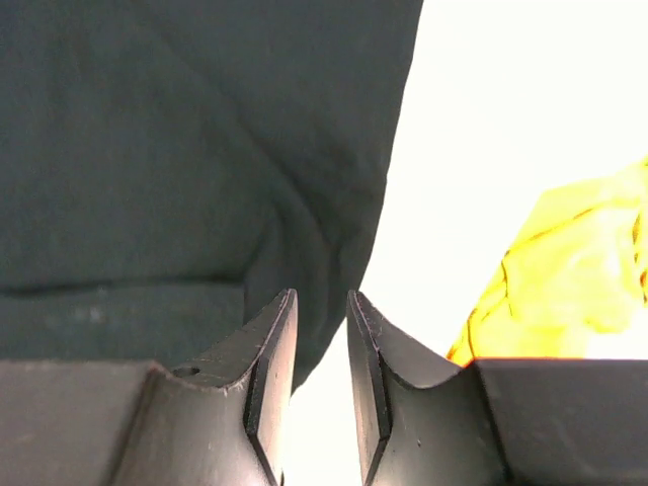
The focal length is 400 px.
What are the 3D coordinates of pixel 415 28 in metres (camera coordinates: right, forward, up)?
(0.061, 0.253, 0.136)

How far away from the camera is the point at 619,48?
302mm

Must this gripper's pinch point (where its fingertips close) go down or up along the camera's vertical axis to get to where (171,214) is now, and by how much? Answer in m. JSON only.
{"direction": "up", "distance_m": 0.037}

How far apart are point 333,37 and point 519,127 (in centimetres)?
16.1

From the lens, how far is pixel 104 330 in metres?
0.243

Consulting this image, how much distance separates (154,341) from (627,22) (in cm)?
40.9

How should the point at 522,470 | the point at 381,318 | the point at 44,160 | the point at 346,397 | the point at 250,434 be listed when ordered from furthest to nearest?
the point at 346,397, the point at 44,160, the point at 381,318, the point at 250,434, the point at 522,470

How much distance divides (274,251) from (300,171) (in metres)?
0.055

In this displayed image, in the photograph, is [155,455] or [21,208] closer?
[155,455]

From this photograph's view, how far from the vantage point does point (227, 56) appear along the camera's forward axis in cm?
22.1

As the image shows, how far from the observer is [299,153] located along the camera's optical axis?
252 millimetres

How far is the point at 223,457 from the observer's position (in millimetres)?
60

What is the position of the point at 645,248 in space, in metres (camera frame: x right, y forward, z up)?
(0.262, 0.318, -0.006)

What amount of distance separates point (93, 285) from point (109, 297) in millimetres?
12

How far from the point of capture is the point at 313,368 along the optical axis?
1.001 feet

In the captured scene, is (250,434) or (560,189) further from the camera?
(560,189)

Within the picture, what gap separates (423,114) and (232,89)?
0.130 meters

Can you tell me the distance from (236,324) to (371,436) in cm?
20.2

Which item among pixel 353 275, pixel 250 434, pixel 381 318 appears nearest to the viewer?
pixel 250 434

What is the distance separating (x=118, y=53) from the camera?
0.662 ft

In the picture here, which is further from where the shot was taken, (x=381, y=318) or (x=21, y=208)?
(x=21, y=208)

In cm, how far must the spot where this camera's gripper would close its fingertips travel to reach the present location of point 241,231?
12.0

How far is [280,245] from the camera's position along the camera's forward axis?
0.266 m

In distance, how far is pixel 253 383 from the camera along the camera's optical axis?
0.241 feet

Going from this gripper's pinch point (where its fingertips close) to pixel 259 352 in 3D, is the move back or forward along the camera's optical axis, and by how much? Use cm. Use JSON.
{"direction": "back", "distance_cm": 6.3}

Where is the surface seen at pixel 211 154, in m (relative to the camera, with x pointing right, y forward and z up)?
(-0.064, 0.234, 0.051)

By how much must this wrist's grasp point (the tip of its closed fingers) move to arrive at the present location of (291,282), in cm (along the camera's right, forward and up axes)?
(-2.0, 12.7, -0.8)
